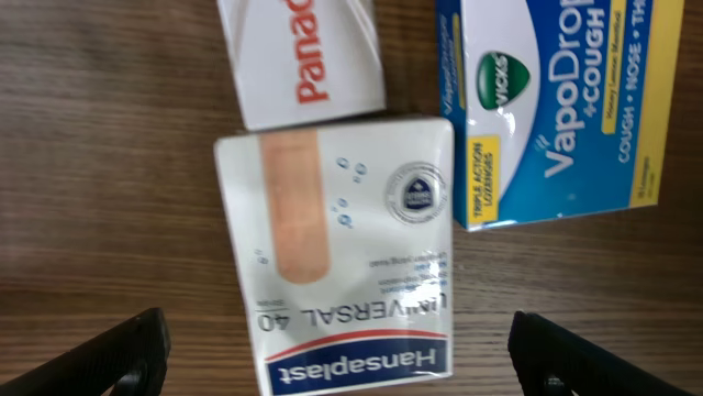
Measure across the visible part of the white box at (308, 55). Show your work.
Physical size ≈ 5.2 cm
Edges: (233, 66), (378, 45)
Size in the image = √((378 - 233)² + (66 - 45)²) = 147 px
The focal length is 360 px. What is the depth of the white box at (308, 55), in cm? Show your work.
Depth = focal length × physical size / size in the image = 360 × 5.2 / 147 = 12.7 cm
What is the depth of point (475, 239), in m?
0.172
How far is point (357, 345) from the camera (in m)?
0.140
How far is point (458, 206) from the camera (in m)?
0.145
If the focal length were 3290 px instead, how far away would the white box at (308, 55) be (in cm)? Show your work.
Depth = focal length × physical size / size in the image = 3290 × 5.2 / 147 = 116.4 cm
